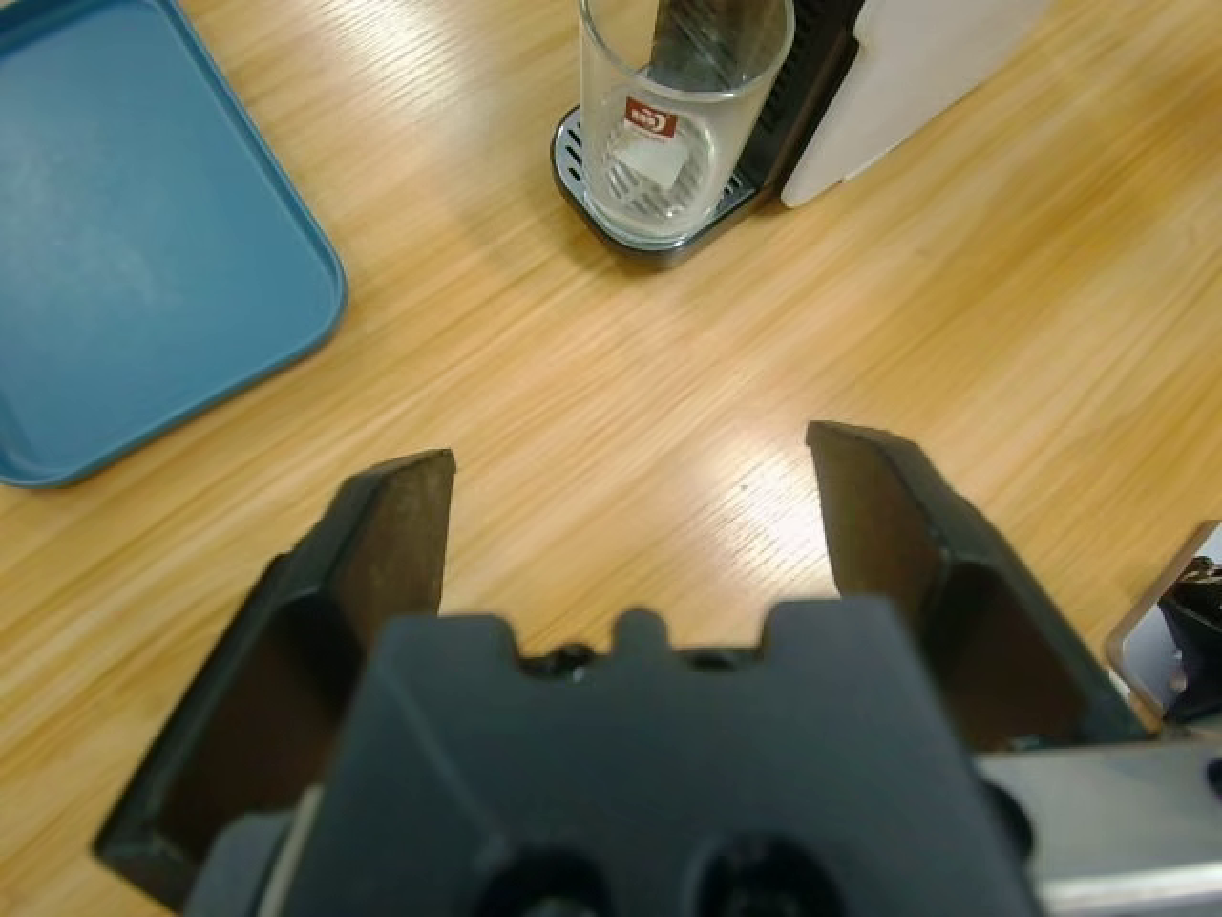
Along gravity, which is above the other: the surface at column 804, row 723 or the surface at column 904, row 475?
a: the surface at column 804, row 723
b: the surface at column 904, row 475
a
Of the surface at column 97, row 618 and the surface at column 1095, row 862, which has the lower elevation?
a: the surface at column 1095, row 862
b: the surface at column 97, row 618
b
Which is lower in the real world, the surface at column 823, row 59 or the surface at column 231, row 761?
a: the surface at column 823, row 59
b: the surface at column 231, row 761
a
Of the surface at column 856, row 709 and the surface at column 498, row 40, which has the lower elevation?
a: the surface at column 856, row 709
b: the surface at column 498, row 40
b
